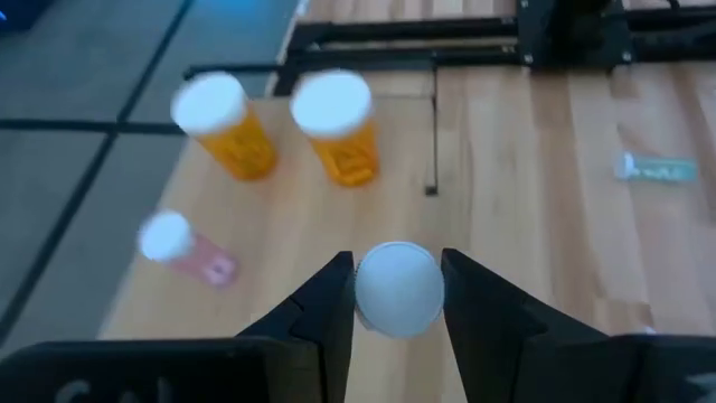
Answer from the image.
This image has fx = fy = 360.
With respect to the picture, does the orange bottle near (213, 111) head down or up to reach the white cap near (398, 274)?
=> Down.
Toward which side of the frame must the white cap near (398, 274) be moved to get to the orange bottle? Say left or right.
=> Left.
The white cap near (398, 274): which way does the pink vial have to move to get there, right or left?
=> Right.
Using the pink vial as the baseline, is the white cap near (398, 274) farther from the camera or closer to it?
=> Closer.
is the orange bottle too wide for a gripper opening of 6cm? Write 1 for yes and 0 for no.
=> 0
